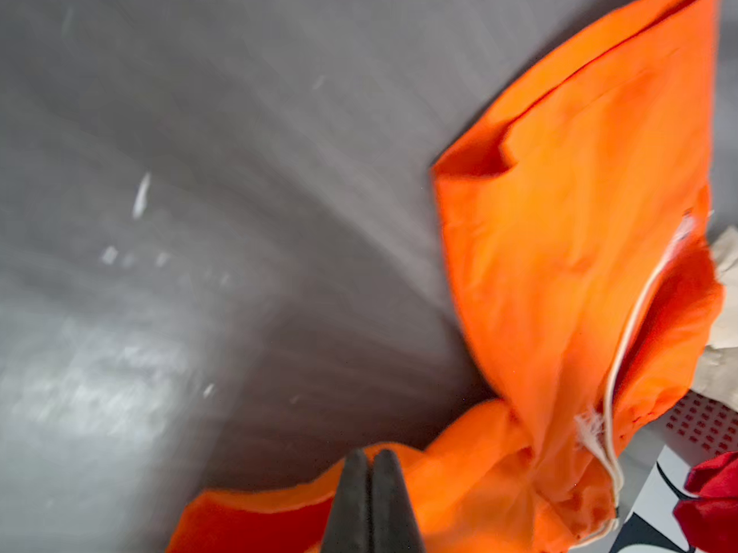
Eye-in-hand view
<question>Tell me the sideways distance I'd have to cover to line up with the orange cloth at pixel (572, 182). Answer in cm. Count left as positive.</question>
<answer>-11.4</answer>
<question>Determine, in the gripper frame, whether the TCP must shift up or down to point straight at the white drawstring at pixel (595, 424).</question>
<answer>down</answer>
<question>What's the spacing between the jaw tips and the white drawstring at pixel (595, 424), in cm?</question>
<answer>31.2</answer>
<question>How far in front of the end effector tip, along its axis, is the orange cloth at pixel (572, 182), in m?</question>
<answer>0.140</answer>
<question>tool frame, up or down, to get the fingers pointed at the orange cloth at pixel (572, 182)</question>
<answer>up</answer>
